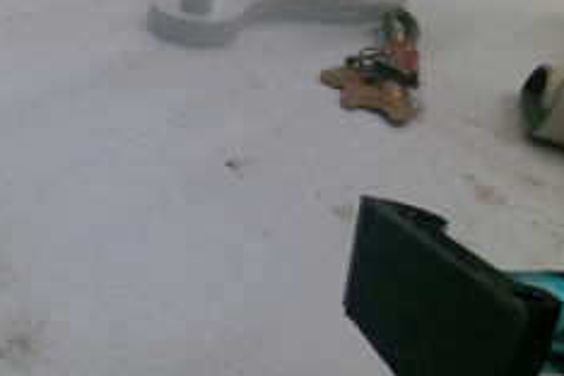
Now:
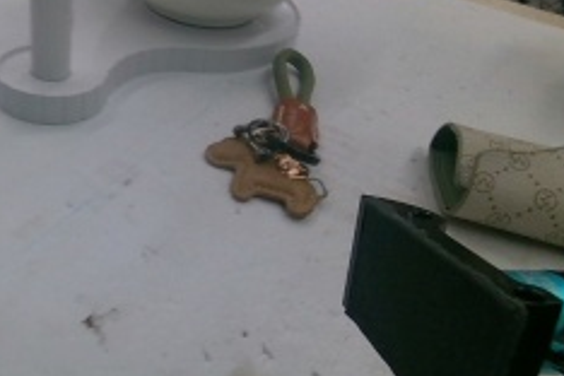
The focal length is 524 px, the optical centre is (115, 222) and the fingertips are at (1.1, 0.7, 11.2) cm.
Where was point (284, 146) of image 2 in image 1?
[389, 69]
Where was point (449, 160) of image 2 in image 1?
[537, 95]
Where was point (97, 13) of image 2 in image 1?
out of view
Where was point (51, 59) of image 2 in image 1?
out of view
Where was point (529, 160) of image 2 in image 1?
out of view
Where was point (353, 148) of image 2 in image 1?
[449, 85]
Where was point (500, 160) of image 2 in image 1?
out of view
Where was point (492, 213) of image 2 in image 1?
out of view
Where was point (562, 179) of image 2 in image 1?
out of view
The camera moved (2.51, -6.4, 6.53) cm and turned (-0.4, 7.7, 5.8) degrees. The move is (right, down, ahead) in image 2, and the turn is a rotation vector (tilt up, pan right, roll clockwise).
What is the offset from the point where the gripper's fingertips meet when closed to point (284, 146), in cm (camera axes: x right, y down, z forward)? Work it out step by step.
Same point in image 1: (389, 69)
Lens distortion: small
With the camera's turn undone = (389, 69) rotated by (0.4, -7.7, -5.8) degrees = (290, 52)
Disparity in y = 52 - 146 = -94 px
Pixels from centre = 52 - 222 = -170 px
Depth = (focal length × move down - pixels from centre × move ahead) / disparity = (524 × (-6.4) - (-170) × 6.53) / (-94) = (-3353.6 - (-1110.1)) / (-94) = -2243.5 / (-94) = 23.9 cm
Right of the camera = (x - centre x) × depth / focal length = (284 - 115) × 23.9 / 524 = 7.7 cm
Down from the camera = (y - centre y) × depth / focal length = (146 - 222) × 23.9 / 524 = -3.5 cm
From the fingertips = (right, down, depth) - fingertips = (7.7, -3.5, 23.9) - (1.1, 0.7, 11.2) = (6.6, -4.2, 12.7) cm
Is that point where the fingertips would close? no
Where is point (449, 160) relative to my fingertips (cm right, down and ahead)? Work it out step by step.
Same point in image 1: (537, 95)
Lens distortion: small
With the camera's turn undone = (537, 95) rotated by (0.4, -7.7, -5.8) degrees = (419, 68)
Disparity in y = 68 - 160 = -92 px
Pixels from centre = 68 - 222 = -154 px
Depth = (focal length × move down - pixels from centre × move ahead) / disparity = (524 × (-6.4) - (-154) × 6.53) / (-92) = (-3353.6 - (-1005.62)) / (-92) = -2347.98 / (-92) = 25.5 cm
Right of the camera ≈ 16.5 cm
Down from the camera ≈ -3.1 cm
From the fingertips = (right, down, depth) - fingertips = (16.5, -3.1, 25.5) - (1.1, 0.7, 11.2) = (15.4, -3.8, 14.3) cm
Is that point where the fingertips would close? no
